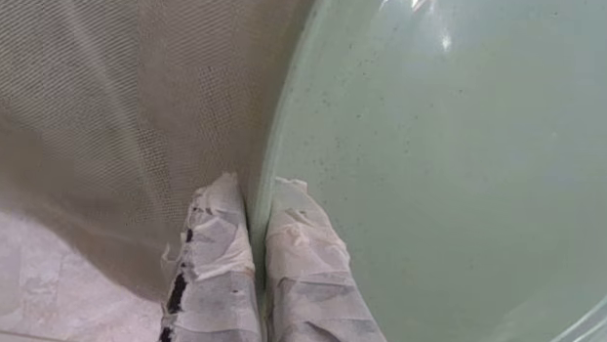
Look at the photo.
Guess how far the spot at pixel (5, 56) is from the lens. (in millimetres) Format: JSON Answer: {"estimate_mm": 155}
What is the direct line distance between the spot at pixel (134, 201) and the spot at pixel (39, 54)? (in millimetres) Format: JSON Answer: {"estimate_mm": 48}
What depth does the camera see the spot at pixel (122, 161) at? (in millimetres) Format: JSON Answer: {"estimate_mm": 170}
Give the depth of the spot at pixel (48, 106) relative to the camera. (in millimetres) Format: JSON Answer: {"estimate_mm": 163}
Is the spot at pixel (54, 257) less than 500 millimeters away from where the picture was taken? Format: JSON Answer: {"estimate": false}
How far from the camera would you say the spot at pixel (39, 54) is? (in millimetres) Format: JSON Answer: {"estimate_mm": 154}
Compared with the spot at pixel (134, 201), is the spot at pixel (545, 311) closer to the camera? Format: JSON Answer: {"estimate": false}
